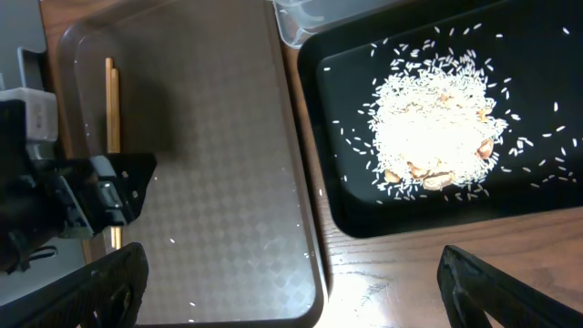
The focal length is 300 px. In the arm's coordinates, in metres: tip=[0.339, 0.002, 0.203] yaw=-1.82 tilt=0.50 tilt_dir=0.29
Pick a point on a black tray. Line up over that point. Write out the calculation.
Black tray: at (535, 55)
Spot straight below the gripper: (346, 196)
Offset right in the image ≈ 0.159 m
Offset up in the image ≈ 0.126 m
Image right, in the arm's axes = (cos(yaw), sin(yaw)) = (cos(-1.82), sin(-1.82)) = (-0.247, -0.969)
Image up, in the arm's axes = (-sin(yaw), cos(yaw)) = (0.969, -0.247)
Move = offset right · image right + offset up · image up = 0.159 · (-0.247, -0.969) + 0.126 · (0.969, -0.247) = (0.083, -0.185) m
New position = tip + move = (0.339, 0.002) + (0.083, -0.185) = (0.422, -0.183) m
Length of the move = √(0.083² + (-0.185)²) = 0.203 m
Lined up before moving (within 0.02 m)? 0.203 ≥ 0.02, so no
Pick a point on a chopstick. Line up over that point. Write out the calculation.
Chopstick: at (112, 73)
Spot straight below the gripper: (346, 196)
Offset right in the image ≈ -0.287 m
Offset up in the image ≈ 0.145 m
Image right, in the arm's axes = (cos(yaw), sin(yaw)) = (cos(-1.82), sin(-1.82)) = (-0.247, -0.969)
Image up, in the arm's axes = (-sin(yaw), cos(yaw)) = (0.969, -0.247)
Move = offset right · image right + offset up · image up = -0.287 · (-0.247, -0.969) + 0.145 · (0.969, -0.247) = (0.211, 0.242) m
New position = tip + move = (0.339, 0.002) + (0.211, 0.242) = (0.550, 0.244) m
Length of the move = √(0.211² + 0.242²) = 0.321 m
Lined up before moving (within 0.02 m)? 0.321 ≥ 0.02, so no
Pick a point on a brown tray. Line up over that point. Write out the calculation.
Brown tray: at (223, 227)
Spot straight below the gripper: (346, 196)
Offset right in the image ≈ -0.138 m
Offset up in the image ≈ -0.039 m
Image right, in the arm's axes = (cos(yaw), sin(yaw)) = (cos(-1.82), sin(-1.82)) = (-0.247, -0.969)
Image up, in the arm's axes = (-sin(yaw), cos(yaw)) = (0.969, -0.247)
Move = offset right · image right + offset up · image up = -0.138 · (-0.247, -0.969) + (-0.039) · (0.969, -0.247) = (-0.004, 0.143) m
New position = tip + move = (0.339, 0.002) + (-0.004, 0.143) = (0.335, 0.145) m
Length of the move = √((-0.004)² + 0.143²) = 0.143 m
Lined up before moving (within 0.02 m)? 0.143 ≥ 0.02, so no
